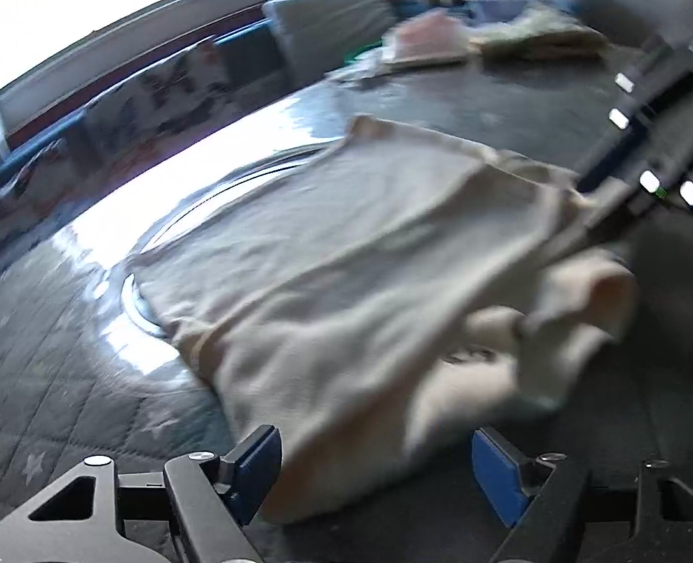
**Question:** Distance between pixel [91, 231] and the round metal-rimmed inset at [222, 191] please
Write numbers in words.
**Answer:** nineteen centimetres

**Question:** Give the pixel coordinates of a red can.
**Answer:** not in this picture

**Question:** Determine the distance from the cream knit garment at [350, 268] to pixel [241, 108]. Write numbers in words.
**Answer:** one hundred eighty centimetres

